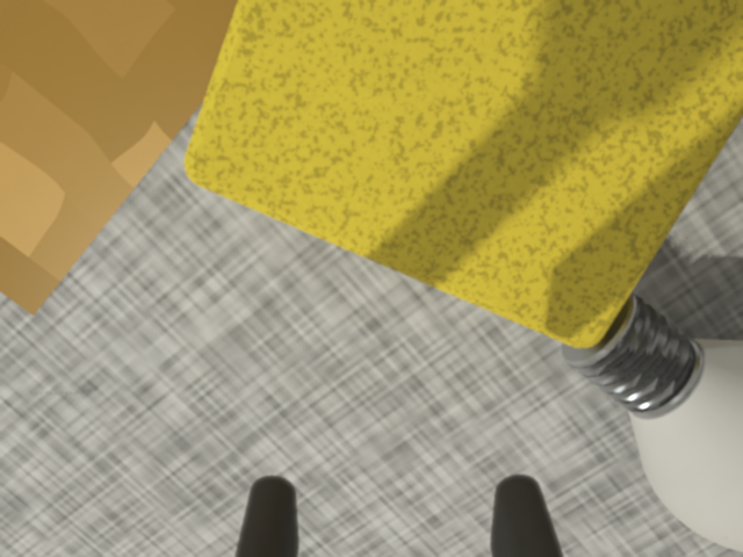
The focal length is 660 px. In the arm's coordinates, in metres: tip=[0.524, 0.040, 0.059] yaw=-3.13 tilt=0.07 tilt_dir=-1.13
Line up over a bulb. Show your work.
Bulb: at (677, 413)
Spot straight below the gripper: (392, 314)
Error right in the picture ≈ 0.048 m
Error up in the picture ≈ -0.006 m
Picture right, in the arm's axes = (cos(yaw), sin(yaw)) = (cos(-3.13), sin(-3.13)) = (-1.000, -0.012)
Picture up, in the arm's axes = (-sin(yaw), cos(yaw)) = (0.012, -1.000)
Move = error right * picture right + error up * picture up = 0.048 * (-1.000, -0.012) + (-0.006) * (0.012, -1.000) = (-0.048, 0.005) m
New position = tip + move = (0.524, 0.040) + (-0.048, 0.005) = (0.476, 0.045) m
Distance to move = sqrt((-0.048)^2 + 0.005^2) = 0.048 m
Lined up already (within 0.02 m)? 0.048 >= 0.02, so no
